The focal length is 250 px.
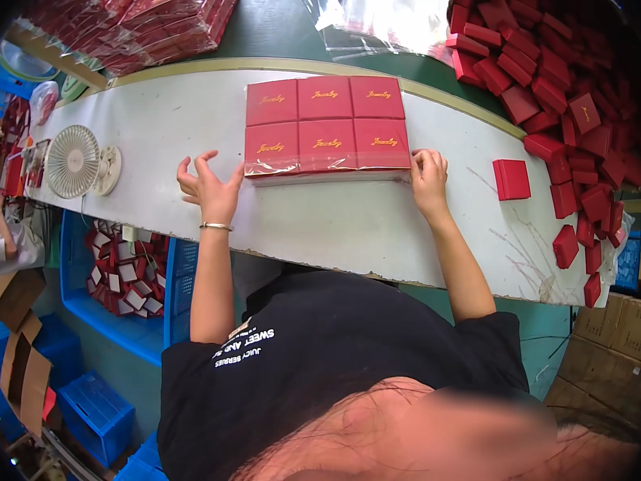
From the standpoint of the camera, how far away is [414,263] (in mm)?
457

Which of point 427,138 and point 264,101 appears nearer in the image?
point 264,101

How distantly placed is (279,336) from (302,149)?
27.9 centimetres

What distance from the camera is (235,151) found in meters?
0.453

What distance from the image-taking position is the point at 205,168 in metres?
0.369

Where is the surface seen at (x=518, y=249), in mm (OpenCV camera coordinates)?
(477, 19, 453)

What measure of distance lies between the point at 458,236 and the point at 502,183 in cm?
21.4

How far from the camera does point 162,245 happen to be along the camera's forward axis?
951 millimetres

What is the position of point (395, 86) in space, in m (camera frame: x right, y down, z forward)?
(0.136, -0.282, 0.374)

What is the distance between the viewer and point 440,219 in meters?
0.372

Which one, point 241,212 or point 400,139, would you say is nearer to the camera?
point 400,139

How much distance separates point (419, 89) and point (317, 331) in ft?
1.731

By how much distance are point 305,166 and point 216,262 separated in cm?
20.6

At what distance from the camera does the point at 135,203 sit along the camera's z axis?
1.522ft

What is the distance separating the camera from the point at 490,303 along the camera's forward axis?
0.357 metres

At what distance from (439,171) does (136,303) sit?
124.2 cm

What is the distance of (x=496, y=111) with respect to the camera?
0.439 metres

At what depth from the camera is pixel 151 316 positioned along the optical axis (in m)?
1.005

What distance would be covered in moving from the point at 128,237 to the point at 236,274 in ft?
1.040

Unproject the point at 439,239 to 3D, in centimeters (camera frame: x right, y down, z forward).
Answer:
(20.1, -0.3, 38.6)
